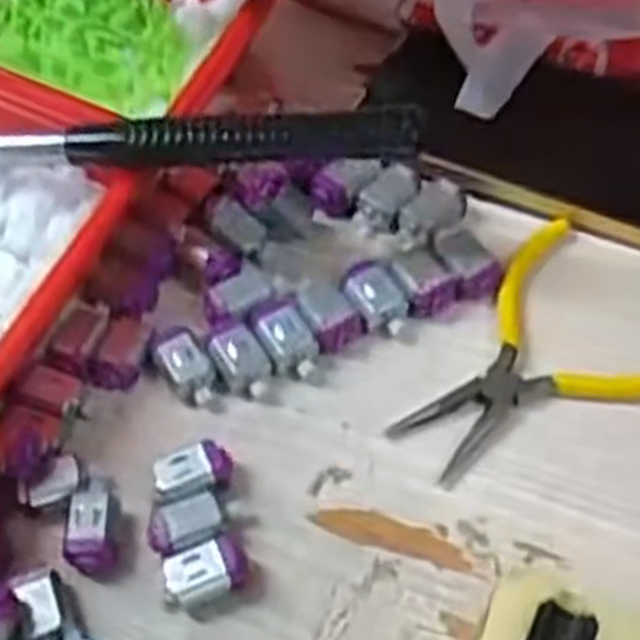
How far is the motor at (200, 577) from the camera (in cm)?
35.4
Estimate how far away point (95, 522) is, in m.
0.364
